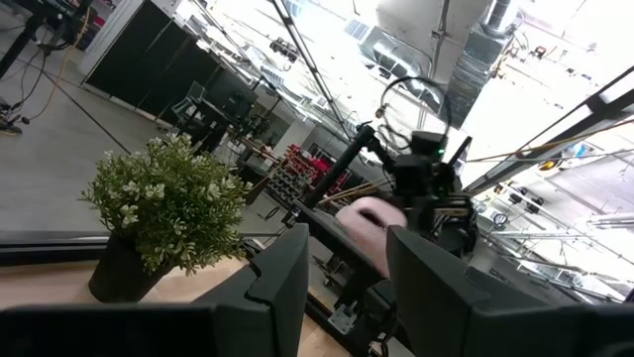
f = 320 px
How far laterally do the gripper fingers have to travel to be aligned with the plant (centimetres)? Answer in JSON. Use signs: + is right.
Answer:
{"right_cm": -18.3}
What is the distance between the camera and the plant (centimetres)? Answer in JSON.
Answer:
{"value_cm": 35.3}
